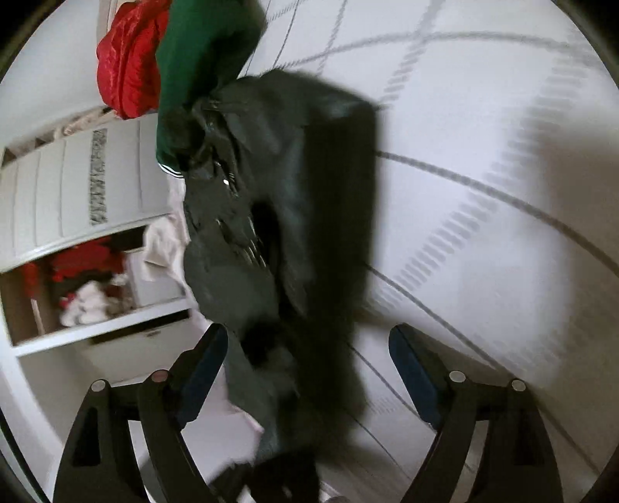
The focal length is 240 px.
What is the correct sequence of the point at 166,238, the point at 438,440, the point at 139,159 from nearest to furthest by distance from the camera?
1. the point at 438,440
2. the point at 166,238
3. the point at 139,159

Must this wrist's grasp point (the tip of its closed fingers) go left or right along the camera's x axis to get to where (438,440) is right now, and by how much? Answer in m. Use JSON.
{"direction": "right", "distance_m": 0.035}

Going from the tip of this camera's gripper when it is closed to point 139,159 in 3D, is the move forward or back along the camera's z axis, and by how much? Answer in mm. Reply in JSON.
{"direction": "forward", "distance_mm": 1273}

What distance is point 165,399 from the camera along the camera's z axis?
0.196 feet

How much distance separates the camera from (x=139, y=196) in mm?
1435

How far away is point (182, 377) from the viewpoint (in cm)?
7.1

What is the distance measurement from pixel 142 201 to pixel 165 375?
6.164ft

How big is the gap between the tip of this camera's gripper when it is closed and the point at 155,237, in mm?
999

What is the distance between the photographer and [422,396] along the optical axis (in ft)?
0.23

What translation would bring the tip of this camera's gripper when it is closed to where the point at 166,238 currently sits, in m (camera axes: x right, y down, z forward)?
(-0.574, -0.145, 0.738)

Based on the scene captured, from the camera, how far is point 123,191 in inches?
53.75

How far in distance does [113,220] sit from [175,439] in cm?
194.9

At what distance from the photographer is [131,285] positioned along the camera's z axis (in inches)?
58.42

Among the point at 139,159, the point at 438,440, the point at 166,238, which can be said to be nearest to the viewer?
the point at 438,440

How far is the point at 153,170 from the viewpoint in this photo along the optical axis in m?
1.47

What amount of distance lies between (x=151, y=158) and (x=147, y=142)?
0.505 feet

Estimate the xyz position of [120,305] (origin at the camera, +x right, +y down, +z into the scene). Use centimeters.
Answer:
(-142.2, 31.7, 143.1)

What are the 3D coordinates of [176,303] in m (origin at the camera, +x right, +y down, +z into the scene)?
(-0.997, 0.303, 1.650)

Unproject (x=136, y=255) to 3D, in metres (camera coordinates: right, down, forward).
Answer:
(-1.292, -0.069, 1.511)

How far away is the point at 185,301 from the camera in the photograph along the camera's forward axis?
1.68 m

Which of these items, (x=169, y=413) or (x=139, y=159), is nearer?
(x=169, y=413)

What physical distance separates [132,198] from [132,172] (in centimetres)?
20.7

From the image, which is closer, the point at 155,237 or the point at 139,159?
the point at 155,237

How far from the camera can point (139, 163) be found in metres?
1.41

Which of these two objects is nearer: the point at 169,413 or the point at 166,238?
the point at 169,413

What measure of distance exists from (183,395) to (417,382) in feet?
0.28
